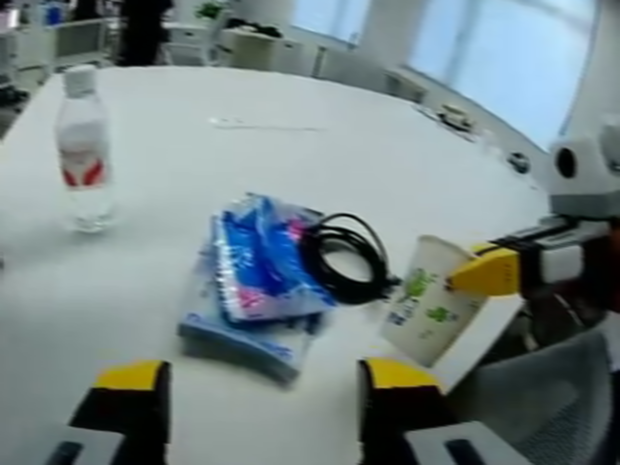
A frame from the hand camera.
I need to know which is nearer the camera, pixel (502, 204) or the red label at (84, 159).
red label at (84, 159)
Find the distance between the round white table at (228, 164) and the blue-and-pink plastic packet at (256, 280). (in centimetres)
25.0
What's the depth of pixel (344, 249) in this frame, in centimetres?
37.6
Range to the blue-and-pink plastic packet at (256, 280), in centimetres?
26.8
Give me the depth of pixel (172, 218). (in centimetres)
32.3
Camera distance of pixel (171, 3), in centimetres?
186.3
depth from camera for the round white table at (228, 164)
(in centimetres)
45.0
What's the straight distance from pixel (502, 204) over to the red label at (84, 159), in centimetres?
97.7
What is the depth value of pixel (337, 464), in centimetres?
18.0
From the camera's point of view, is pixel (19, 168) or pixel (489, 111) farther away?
pixel (489, 111)
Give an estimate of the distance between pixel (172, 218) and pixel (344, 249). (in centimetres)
21.3
